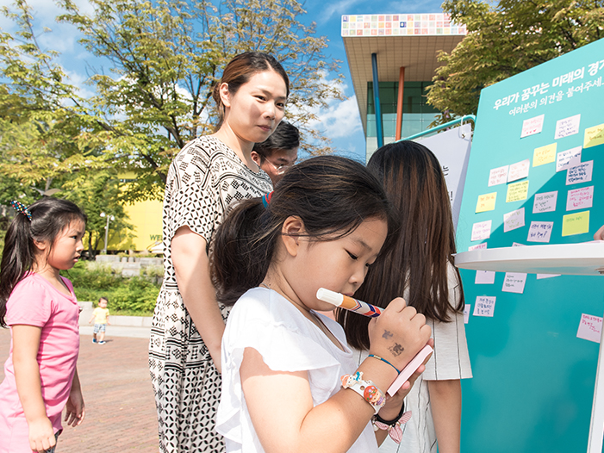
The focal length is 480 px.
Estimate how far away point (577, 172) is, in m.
2.726
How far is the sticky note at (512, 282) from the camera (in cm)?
292.6
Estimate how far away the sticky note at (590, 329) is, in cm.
251.6
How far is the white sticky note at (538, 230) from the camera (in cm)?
288.1
